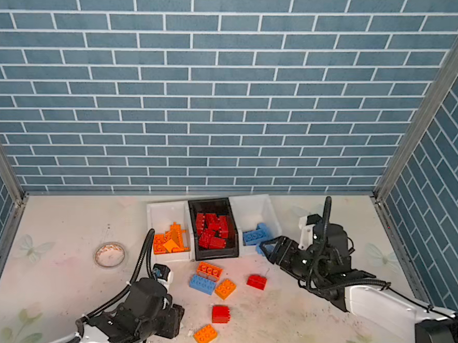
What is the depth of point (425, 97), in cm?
100.8
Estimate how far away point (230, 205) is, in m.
1.10
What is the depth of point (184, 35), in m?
0.88
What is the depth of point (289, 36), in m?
0.89
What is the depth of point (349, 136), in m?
1.10
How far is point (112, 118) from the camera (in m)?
1.05
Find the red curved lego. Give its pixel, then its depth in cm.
(253, 280), 102.0 cm
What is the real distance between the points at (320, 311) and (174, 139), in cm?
61.9
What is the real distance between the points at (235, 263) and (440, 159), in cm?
59.7
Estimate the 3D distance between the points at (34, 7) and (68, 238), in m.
0.59
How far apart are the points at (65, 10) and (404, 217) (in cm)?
108.8
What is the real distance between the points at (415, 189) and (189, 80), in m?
0.72
